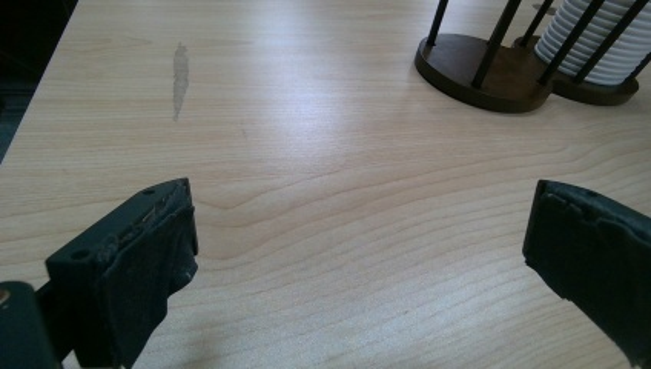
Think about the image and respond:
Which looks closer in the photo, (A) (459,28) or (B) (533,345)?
(B) (533,345)

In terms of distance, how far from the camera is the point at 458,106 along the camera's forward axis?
0.237 meters

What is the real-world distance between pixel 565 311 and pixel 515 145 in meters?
0.113

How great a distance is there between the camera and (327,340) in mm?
114

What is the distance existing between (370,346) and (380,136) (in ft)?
0.398

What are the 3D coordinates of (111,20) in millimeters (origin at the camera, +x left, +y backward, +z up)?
(163, -251, 125)

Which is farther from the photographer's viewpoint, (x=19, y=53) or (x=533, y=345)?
(x=19, y=53)

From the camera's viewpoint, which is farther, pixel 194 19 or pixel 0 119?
pixel 0 119

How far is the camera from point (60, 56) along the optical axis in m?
0.210

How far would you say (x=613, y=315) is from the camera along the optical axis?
6.8cm

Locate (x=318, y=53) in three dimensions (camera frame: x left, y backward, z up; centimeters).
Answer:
(0.6, -26.3, 10.4)

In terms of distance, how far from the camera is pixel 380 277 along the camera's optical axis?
134 millimetres

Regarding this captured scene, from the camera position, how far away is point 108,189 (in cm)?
14.4

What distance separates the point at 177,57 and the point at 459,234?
21.2 centimetres

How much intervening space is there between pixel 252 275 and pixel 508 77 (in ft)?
0.799

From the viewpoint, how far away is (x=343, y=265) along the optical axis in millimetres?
135

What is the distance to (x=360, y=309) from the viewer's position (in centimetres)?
12.3
